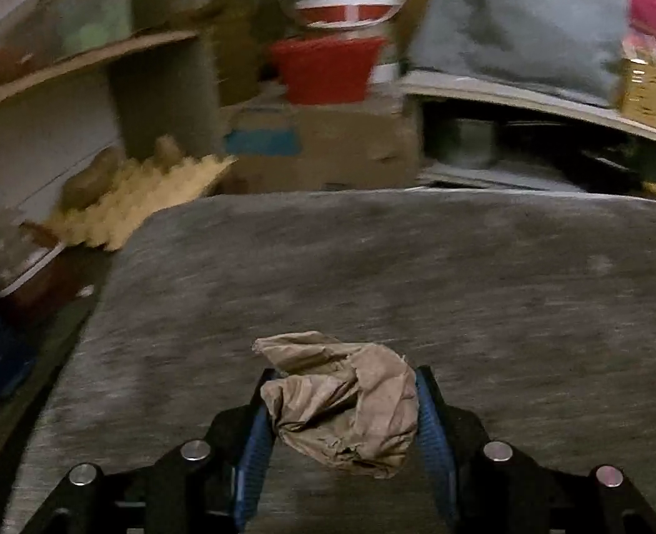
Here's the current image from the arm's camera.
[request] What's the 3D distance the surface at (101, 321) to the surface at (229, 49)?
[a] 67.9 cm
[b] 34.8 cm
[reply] a
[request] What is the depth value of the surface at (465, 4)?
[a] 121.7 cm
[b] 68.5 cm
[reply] b
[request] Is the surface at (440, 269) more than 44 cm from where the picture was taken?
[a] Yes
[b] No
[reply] b
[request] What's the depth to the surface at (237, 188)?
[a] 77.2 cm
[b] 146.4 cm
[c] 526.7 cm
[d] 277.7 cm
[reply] a
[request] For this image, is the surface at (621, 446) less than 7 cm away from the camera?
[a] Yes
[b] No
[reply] b
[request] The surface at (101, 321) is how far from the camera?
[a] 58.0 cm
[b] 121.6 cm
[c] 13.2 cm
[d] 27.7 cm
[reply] d
